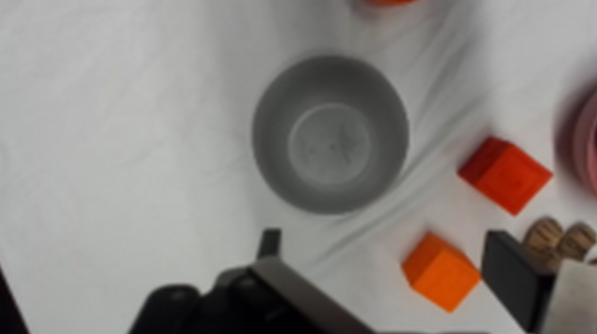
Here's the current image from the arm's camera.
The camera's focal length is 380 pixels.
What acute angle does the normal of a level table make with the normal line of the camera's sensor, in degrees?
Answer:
11 degrees.
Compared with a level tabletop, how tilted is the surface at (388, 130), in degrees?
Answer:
33 degrees.
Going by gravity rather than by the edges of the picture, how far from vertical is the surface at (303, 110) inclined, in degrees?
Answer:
67 degrees.
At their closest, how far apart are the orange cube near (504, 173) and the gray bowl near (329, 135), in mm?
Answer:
70 millimeters.
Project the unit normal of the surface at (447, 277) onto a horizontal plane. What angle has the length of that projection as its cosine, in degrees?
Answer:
87 degrees.
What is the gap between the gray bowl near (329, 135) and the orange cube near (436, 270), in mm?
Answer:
84 millimeters.
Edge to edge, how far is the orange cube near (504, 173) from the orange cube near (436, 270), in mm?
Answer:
61 millimeters.
